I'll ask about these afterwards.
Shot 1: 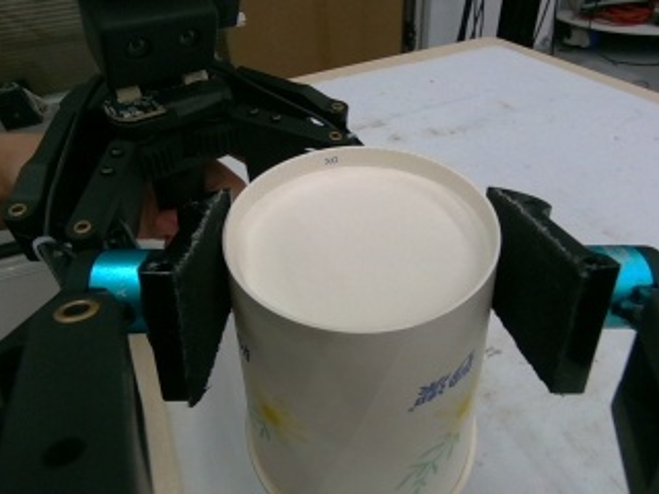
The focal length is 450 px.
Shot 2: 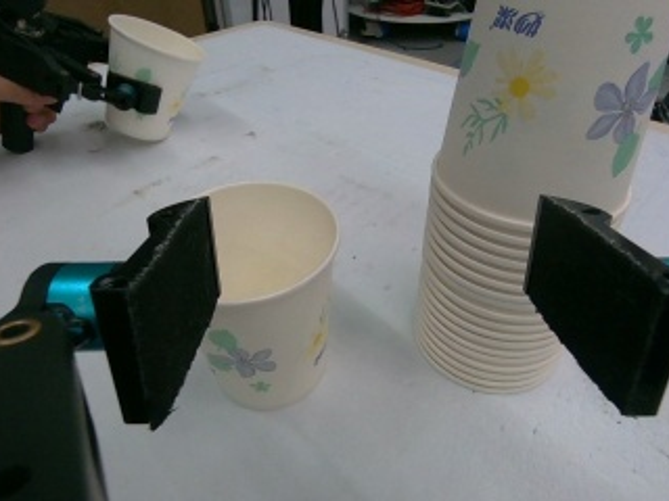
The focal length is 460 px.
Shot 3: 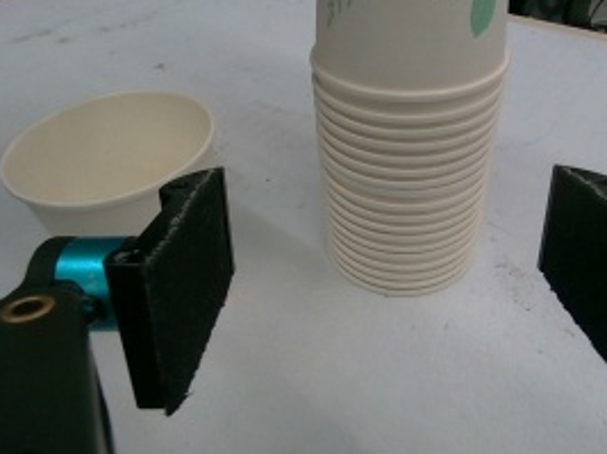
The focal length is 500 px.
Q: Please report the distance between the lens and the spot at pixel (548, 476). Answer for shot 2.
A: About 0.177 meters
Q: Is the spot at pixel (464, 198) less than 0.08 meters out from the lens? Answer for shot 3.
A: No
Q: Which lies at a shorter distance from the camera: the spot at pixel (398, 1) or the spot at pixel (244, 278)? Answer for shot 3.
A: The spot at pixel (398, 1)
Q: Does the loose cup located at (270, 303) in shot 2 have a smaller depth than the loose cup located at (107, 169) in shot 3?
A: Yes
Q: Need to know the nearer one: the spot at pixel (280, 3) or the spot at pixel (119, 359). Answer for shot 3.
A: The spot at pixel (119, 359)
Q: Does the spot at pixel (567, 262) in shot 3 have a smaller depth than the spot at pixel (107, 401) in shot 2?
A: Yes
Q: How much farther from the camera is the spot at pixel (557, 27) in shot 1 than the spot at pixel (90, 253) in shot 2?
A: 2.327 meters
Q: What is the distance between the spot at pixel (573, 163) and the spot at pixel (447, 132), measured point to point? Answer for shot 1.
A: About 0.113 meters
